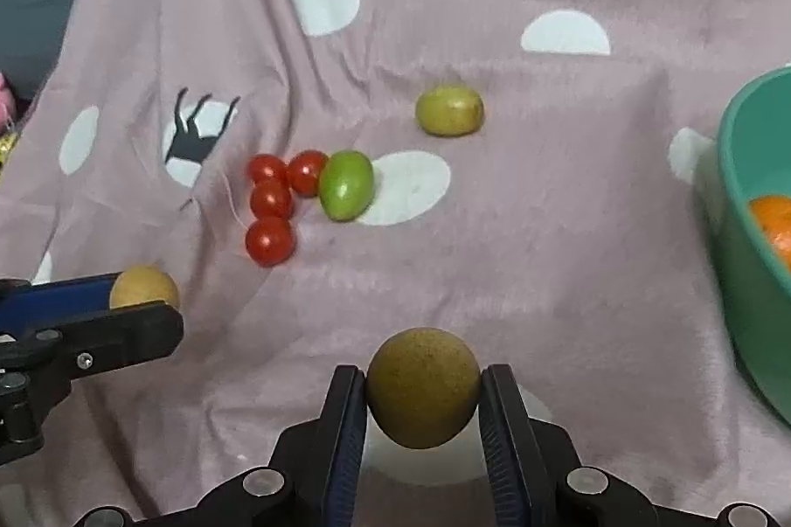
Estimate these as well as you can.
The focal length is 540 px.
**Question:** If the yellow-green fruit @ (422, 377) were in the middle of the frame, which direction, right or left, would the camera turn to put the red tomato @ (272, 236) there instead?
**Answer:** left

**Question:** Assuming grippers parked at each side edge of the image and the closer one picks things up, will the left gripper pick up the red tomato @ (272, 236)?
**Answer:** yes

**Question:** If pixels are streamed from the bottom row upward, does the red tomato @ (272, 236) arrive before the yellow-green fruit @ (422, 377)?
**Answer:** no

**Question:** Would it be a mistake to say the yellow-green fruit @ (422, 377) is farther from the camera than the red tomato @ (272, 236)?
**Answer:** yes

